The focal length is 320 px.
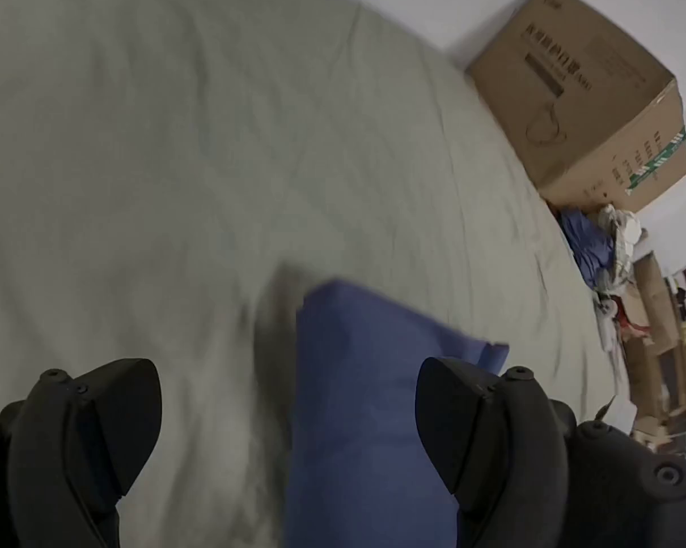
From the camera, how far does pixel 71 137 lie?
0.15 meters

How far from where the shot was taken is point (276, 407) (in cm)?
18.0

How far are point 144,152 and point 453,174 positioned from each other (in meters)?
0.40

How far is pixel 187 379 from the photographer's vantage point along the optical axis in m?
0.16

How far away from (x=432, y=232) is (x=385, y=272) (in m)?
0.10

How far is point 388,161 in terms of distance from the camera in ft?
1.15

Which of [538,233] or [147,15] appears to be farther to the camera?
[538,233]

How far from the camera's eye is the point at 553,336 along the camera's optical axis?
445 mm

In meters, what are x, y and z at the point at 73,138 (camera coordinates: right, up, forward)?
(-0.185, 0.088, 0.154)

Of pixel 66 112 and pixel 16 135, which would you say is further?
pixel 66 112

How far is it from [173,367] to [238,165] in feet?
0.52

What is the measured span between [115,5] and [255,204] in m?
0.32

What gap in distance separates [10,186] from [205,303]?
15.1cm

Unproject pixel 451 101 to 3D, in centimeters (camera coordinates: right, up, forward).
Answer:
(25.4, 36.6, 62.0)

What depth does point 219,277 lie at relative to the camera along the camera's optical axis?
18.9 centimetres

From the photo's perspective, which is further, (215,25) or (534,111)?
(534,111)

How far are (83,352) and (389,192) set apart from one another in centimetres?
29.9

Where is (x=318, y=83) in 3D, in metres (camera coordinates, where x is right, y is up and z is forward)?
(-0.024, 0.234, 0.349)

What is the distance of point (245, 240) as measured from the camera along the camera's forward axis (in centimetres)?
20.9

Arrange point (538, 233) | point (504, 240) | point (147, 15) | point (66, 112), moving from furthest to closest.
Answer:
point (538, 233) → point (504, 240) → point (147, 15) → point (66, 112)

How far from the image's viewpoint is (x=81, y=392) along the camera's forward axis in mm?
60

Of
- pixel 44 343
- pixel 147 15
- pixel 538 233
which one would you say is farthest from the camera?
pixel 538 233

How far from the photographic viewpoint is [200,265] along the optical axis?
0.18 metres
